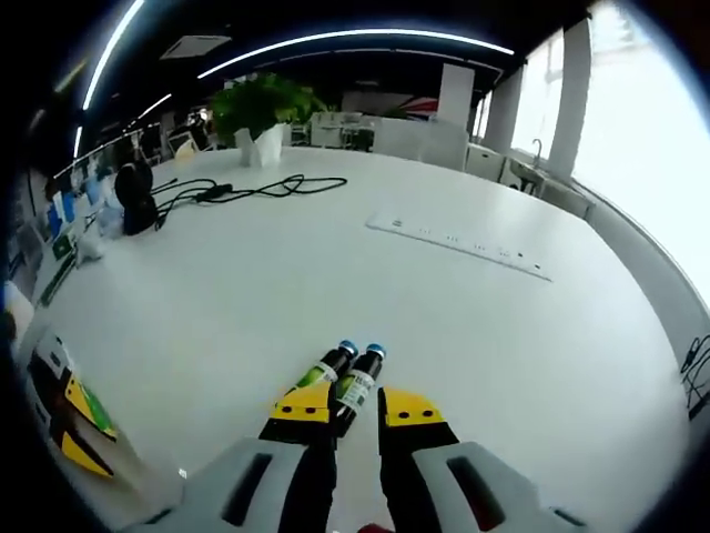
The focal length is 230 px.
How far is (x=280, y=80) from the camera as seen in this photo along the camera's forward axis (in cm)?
45.8

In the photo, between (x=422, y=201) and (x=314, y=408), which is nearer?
(x=314, y=408)

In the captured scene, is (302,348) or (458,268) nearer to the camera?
(302,348)

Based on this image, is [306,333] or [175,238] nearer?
[306,333]

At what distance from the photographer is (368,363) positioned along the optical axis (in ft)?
0.480

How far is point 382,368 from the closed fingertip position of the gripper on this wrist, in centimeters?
3.6

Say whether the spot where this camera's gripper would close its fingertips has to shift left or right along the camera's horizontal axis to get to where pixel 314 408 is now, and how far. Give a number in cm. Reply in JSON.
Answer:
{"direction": "left", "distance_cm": 3.1}

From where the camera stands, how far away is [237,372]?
143 mm

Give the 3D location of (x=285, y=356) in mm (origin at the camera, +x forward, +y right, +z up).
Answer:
(160, -59, -64)

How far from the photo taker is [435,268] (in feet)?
0.863

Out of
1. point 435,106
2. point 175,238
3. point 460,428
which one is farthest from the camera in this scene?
point 435,106

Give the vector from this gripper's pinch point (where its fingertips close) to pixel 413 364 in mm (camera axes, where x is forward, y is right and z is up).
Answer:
(36, 25, -14)

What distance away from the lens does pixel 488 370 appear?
6.23 inches

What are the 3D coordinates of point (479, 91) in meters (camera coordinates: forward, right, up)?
(3.764, 2.707, 4.231)

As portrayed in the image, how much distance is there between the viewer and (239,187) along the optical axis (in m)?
0.464

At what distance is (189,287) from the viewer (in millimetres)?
205

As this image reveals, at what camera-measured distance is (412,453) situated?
52 mm

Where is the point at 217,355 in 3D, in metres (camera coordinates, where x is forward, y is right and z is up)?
(0.150, -0.116, -0.066)

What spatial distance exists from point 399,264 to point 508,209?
1.350 ft

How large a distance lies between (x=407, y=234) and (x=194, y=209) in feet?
1.346

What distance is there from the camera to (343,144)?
3974mm

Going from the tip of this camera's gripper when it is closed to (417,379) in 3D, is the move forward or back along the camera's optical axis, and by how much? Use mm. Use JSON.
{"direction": "forward", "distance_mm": 26}

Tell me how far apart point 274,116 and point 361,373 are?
66.2 cm

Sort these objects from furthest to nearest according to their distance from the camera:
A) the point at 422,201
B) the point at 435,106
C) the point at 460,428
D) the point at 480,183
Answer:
the point at 435,106
the point at 480,183
the point at 422,201
the point at 460,428

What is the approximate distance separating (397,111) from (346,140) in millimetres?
1716

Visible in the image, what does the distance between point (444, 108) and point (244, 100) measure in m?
5.016

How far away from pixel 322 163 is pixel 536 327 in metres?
0.668
